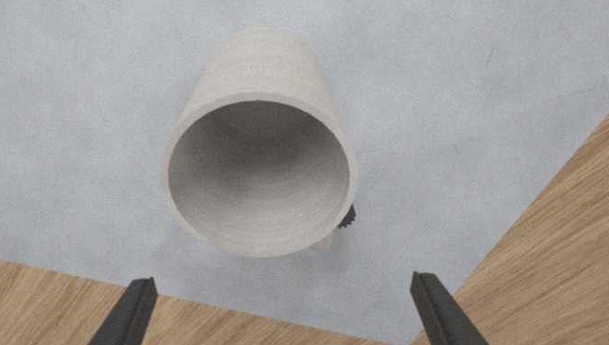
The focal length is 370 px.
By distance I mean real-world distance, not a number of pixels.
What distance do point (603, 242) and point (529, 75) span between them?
187 mm

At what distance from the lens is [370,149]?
0.890 feet

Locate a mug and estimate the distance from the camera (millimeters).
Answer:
(260,150), 238 millimeters

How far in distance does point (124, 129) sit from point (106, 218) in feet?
0.273

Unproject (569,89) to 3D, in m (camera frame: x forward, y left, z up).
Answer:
(0.259, -0.176, 0.056)

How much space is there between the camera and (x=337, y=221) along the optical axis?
15.6 centimetres

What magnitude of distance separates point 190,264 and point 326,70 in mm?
200

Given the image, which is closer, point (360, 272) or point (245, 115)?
point (245, 115)

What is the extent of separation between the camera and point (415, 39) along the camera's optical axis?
0.231 metres

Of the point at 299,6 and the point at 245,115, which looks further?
the point at 245,115

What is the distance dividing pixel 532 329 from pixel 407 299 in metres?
0.145

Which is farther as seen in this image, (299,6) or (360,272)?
(360,272)

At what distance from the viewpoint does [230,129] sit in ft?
0.800

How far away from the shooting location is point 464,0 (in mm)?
222

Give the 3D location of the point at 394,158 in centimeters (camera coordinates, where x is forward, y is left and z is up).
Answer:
(27.7, -6.5, 1.0)

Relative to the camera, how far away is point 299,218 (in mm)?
175

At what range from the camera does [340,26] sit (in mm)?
223

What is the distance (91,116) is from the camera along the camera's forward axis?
240mm
